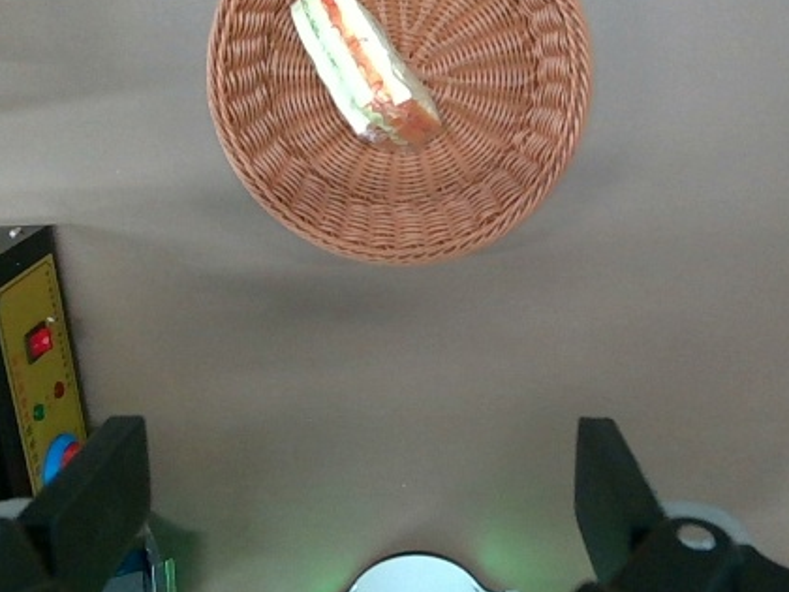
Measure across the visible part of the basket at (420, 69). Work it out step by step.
Real size ≈ 29.0 cm
Endpoints: (209, 69), (590, 69)
Apparent size = 590 - 209 = 381 px
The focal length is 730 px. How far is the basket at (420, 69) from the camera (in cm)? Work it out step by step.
Distance from the camera = focal length * real size / apparent size = 730 * 29.0 / 381 = 55.6 cm
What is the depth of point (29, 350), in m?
0.592
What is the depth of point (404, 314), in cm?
66.8
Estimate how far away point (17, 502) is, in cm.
57.2
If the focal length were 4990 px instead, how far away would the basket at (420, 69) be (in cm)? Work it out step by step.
Distance from the camera = focal length * real size / apparent size = 4990 * 29.0 / 381 = 379.8 cm
